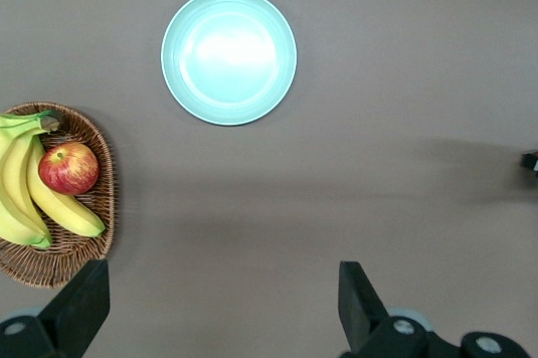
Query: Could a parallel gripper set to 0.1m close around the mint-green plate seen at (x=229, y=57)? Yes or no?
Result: no
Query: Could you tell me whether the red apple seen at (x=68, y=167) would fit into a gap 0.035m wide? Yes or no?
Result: no
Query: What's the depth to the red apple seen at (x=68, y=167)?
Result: About 0.527m from the camera.
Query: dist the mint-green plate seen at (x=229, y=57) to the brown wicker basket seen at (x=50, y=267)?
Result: My estimate is 0.423m.
